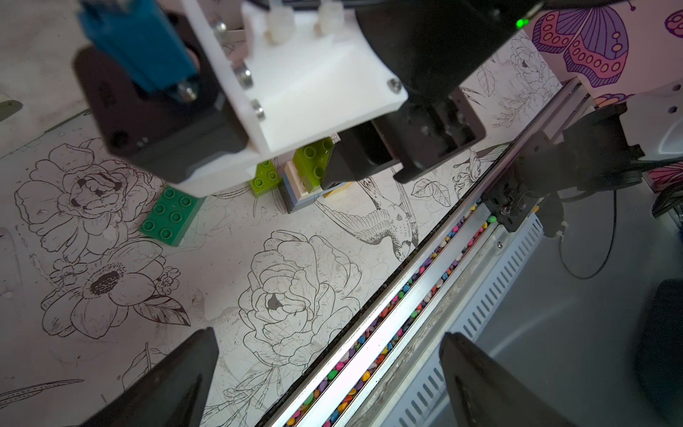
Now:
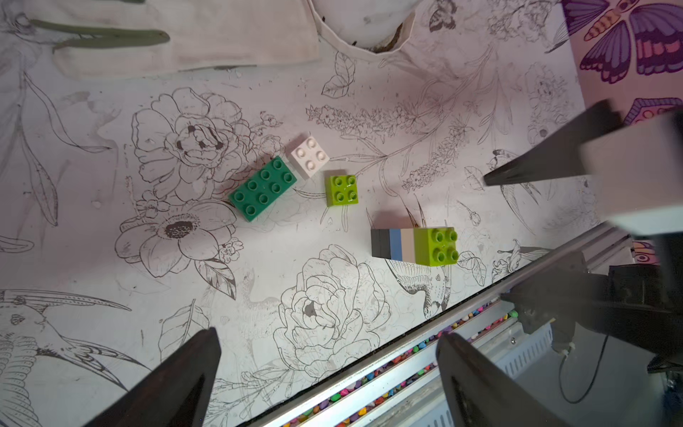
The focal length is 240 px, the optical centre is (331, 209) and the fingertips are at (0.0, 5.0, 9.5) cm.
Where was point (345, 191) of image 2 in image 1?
[263, 174]
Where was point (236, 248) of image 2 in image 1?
[172, 276]
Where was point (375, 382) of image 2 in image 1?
[368, 343]
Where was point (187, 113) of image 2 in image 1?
[72, 169]
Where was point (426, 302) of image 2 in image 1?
[395, 246]
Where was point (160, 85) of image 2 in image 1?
[32, 153]
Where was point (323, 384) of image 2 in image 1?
[316, 367]
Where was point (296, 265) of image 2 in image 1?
[243, 266]
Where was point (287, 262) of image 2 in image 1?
[232, 268]
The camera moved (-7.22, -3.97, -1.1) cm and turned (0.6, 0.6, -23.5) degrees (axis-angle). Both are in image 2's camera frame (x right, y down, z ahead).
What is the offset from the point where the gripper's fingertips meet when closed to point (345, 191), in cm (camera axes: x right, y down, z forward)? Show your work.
In image 1: (263, 174)
Lens distortion: small
Corrected for the turn = (263, 174) rotated by (-0.6, -0.6, 23.5) degrees = (280, 152)
Disparity in x = 280 - 345 = -65 px
Pixels from centre = 280 - 331 = -51 px
Depth = (focal length · move right - pixels from centre · move ahead) / disparity = (240 · (-7.22) - (-51) · (-1.1)) / (-65) = (-1732.8 - 56.1) / (-65) = -1788.9 / (-65) = 27.5 cm
Right of the camera = (x - centre x) · depth / focal length = (345 - 331) · 27.5 / 240 = 1.6 cm
Down from the camera = (y - centre y) · depth / focal length = (191 - 209) · 27.5 / 240 = -2.1 cm
From the fingertips = (right, down, depth) - fingertips = (1.6, -2.1, 27.5) - (0.0, 5.0, 9.5) = (1.6, -7.1, 18.0) cm
Between the fingers? no
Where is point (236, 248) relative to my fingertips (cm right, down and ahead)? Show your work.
In image 1: (172, 276)
Lens distortion: small
Corrected for the turn = (172, 276) rotated by (-0.6, -0.6, 23.5) degrees = (154, 209)
Disparity in x = 154 - 236 = -82 px
Pixels from centre = 154 - 331 = -177 px
Depth = (focal length · move right - pixels from centre · move ahead) / disparity = (240 · (-7.22) - (-177) · (-1.1)) / (-82) = (-1732.8 - 194.7) / (-82) = -1927.5 / (-82) = 23.5 cm
Right of the camera ≈ -9.3 cm
Down from the camera ≈ 3.5 cm
From the fingertips = (right, down, depth) - fingertips = (-9.3, 3.5, 23.5) - (0.0, 5.0, 9.5) = (-9.3, -1.5, 14.0) cm
Between the fingers? no
